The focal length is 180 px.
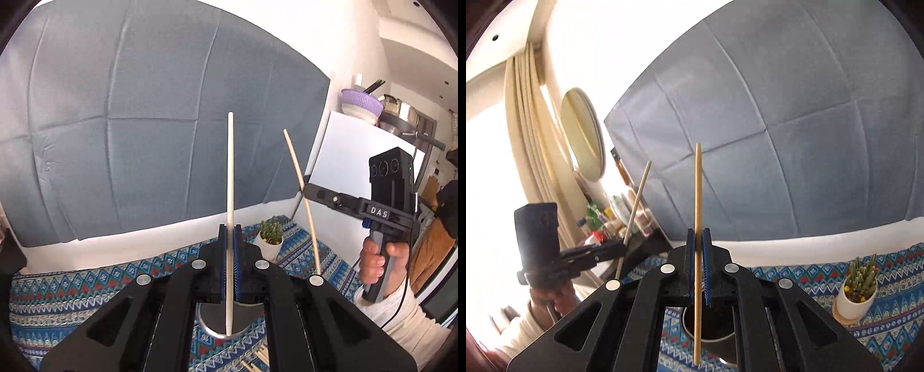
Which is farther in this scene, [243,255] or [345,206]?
[345,206]

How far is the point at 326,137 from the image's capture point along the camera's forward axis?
0.751 metres

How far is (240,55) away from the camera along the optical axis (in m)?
0.357

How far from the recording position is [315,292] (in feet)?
0.179

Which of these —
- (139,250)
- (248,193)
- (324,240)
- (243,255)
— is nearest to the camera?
(243,255)

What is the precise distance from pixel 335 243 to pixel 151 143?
2.993 ft

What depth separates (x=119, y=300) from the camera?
5.1cm

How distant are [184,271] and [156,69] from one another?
0.370 m

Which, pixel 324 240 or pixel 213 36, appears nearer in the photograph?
pixel 213 36

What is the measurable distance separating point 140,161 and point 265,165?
414 millimetres

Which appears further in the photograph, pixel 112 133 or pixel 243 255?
pixel 112 133

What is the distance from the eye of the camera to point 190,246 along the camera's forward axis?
1.519 ft

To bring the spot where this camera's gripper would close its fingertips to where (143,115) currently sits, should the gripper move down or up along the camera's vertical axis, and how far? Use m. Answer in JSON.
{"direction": "up", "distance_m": 0.183}

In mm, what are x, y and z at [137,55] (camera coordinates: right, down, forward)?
(-179, -259, 243)

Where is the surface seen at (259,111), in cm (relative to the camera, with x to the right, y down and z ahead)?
(9.0, -22.0, 48.1)

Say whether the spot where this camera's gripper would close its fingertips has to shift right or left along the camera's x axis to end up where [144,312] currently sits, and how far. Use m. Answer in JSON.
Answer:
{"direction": "left", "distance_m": 0.033}

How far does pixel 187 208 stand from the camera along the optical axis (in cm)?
51.0

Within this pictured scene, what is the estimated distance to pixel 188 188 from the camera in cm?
47.8

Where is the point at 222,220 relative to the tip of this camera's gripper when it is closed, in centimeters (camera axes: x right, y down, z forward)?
(-2.1, 8.9, 49.7)

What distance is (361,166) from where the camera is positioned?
24.72 inches

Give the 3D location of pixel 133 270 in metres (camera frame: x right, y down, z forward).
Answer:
(-0.223, 0.197, 0.335)

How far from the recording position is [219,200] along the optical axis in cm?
57.1

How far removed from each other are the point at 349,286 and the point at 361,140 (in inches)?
23.70

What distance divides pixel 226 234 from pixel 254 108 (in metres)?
0.442

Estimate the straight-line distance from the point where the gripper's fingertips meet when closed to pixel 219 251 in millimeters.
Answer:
42

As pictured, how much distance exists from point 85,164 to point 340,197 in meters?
0.453

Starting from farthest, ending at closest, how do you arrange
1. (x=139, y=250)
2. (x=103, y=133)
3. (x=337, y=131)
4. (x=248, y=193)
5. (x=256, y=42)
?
(x=337, y=131) → (x=248, y=193) → (x=139, y=250) → (x=256, y=42) → (x=103, y=133)
